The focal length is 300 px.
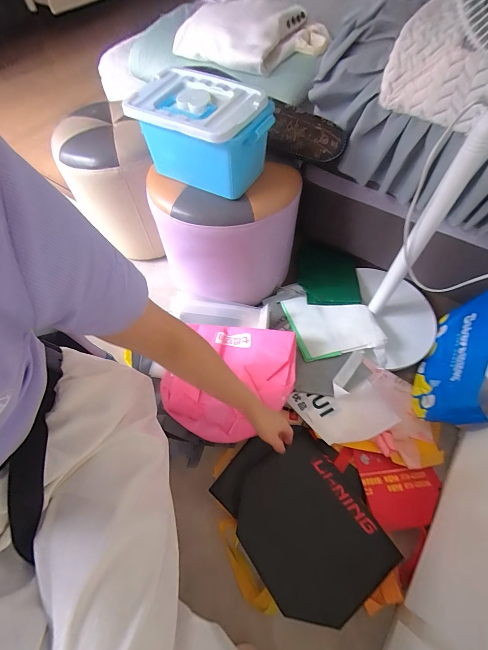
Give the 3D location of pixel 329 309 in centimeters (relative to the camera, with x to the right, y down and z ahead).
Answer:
(23.8, -4.3, 83.0)

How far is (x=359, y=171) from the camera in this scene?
71.6 cm

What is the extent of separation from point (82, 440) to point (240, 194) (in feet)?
1.696

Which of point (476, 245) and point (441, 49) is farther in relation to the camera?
point (476, 245)

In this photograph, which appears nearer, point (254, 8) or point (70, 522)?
point (70, 522)

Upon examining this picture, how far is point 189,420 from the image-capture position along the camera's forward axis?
62.9 cm

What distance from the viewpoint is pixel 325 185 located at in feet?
2.670

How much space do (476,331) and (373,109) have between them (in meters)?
0.527

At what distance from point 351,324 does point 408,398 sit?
22.0 cm

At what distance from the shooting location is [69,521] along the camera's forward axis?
0.336 metres

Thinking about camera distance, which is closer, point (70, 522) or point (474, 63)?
point (70, 522)

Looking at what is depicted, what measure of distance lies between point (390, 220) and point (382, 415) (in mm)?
487

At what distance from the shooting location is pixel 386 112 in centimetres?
58.0

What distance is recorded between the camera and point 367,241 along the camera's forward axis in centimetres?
86.9

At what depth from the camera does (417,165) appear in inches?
24.21

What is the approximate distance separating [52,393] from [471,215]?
32.46 inches

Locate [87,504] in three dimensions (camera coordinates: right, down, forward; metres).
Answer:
(-0.174, 0.200, 0.333)

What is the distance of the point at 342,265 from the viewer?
3.191 feet

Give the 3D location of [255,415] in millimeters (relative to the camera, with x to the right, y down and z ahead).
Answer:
(18, 146, 480)

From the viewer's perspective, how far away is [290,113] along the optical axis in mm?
662

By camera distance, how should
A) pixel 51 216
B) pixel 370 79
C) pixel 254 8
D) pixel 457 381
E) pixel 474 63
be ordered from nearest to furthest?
pixel 51 216 < pixel 474 63 < pixel 370 79 < pixel 457 381 < pixel 254 8

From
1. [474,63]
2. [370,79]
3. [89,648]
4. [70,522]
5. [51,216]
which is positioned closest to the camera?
[51,216]

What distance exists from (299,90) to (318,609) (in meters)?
1.013
